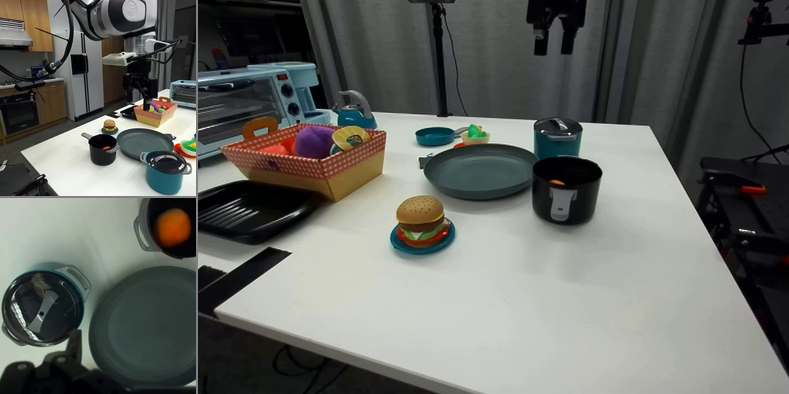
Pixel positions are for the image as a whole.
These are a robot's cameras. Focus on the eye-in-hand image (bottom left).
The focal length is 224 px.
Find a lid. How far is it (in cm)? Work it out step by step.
Pixel: (60, 316)
Opposite edges: (1, 306), (84, 306)
Size in pixels = 84 - 1 = 83 px
Real size ≈ 11.4 cm
Depth = focal length × real size / size in pixels = 224 × 11.4 / 83 = 30.8 cm
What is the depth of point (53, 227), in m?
0.36
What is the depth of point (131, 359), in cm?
44.7
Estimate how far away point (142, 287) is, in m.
0.40
